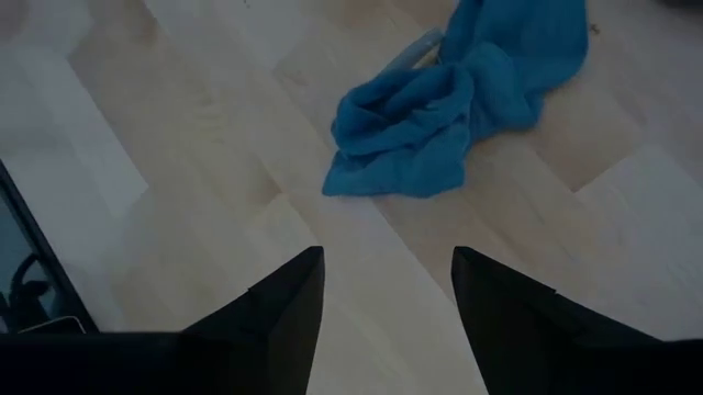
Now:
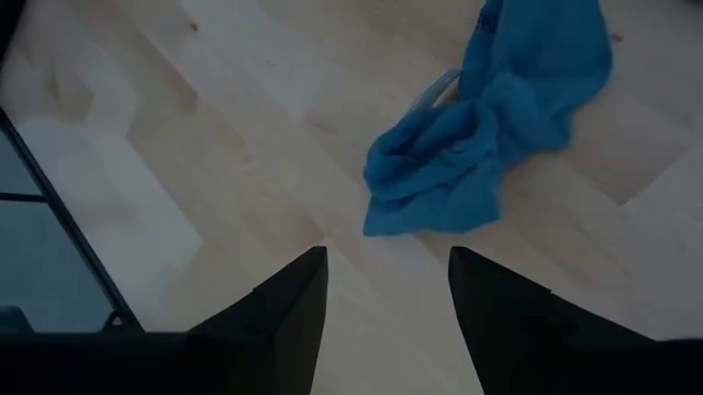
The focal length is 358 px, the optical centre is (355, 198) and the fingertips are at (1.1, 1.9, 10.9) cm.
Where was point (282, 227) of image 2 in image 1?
[237, 180]
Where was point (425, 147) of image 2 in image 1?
[397, 107]
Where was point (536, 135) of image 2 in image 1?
[507, 109]
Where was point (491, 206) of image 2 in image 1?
[455, 172]
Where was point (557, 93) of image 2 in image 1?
[533, 72]
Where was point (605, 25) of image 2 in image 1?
[586, 14]
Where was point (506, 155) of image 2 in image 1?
[476, 126]
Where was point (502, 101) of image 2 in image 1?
[481, 68]
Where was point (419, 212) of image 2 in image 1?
[382, 172]
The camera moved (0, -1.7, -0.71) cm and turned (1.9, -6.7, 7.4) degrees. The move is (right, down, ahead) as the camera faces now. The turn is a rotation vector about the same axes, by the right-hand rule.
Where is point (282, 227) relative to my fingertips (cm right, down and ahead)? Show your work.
Match in image 1: (237, 180)
Lens distortion: small
Corrected for the turn = (237, 180) rotated by (-1.9, 6.7, -7.4) degrees = (281, 204)
Disparity in y = 204 − 227 = -23 px
Pixels from centre = 204 − 198 = 6 px
Depth = (focal length × move down − pixels from centre × move ahead) ÷ disparity = (358 × (-1.7) − 6 × (-0.71)) ÷ (-23) = (-608.6 − (-4.26)) ÷ (-23) = -604.34 ÷ (-23) = 26.3 cm
Right of the camera = (x − centre x) × depth ÷ focal length = (282 − 355) × 26.3 ÷ 358 = -5.4 cm
Down from the camera = (y − centre y) × depth ÷ focal length = (227 − 198) × 26.3 ÷ 358 = 2.1 cm
Offset = (right, down, depth) − fingertips = (-5.4, 2.1, 26.3) − (1.1, 1.9, 10.9) = (-6.5, 0.2, 15.4) cm
Between the fingers? no
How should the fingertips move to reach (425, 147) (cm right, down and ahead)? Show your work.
Match in image 1: (397, 107)
Lens distortion: small
Corrected for the turn = (397, 107) rotated by (-1.9, 6.7, -7.4) degrees = (428, 111)
Disparity in y = 111 − 147 = -36 px
Pixels from centre = 111 − 198 = -87 px
Depth = (focal length × move down − pixels from centre × move ahead) ÷ disparity = (358 × (-1.7) − (-87) × (-0.71)) ÷ (-36) = (-608.6 − 61.77) ÷ (-36) = -670.37 ÷ (-36) = 18.6 cm
Right of the camera = (x − centre x) × depth ÷ focal length = (425 − 355) × 18.6 ÷ 358 = 3.6 cm
Down from the camera = (y − centre y) × depth ÷ focal length = (147 − 198) × 18.6 ÷ 358 = -2.6 cm
Offset = (right, down, depth) − fingertips = (3.6, -2.6, 18.6) − (1.1, 1.9, 10.9) = (2.5, -4.5, 7.7) cm
Between the fingers? no
